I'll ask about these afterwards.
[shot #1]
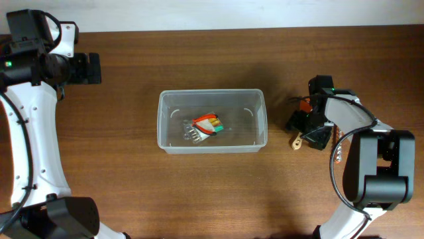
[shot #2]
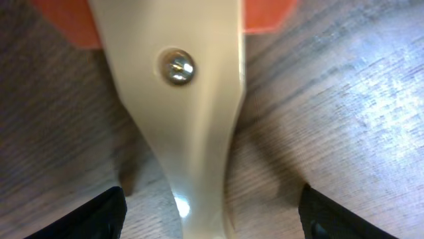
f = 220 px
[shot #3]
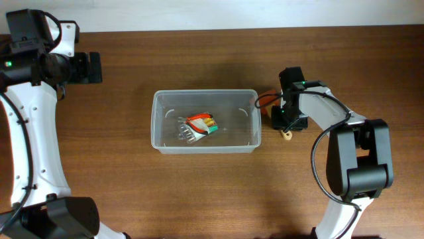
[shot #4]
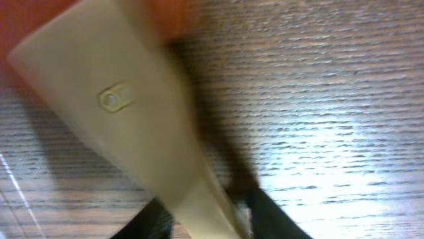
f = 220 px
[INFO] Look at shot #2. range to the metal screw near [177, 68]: 5.5cm
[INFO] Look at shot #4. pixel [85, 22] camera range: 6.4cm
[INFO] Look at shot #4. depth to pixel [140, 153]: 8.1cm
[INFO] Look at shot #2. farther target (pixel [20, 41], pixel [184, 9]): pixel [20, 41]
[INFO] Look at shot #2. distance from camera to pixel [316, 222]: 7.9cm
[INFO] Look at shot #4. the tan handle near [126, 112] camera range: 7.5cm
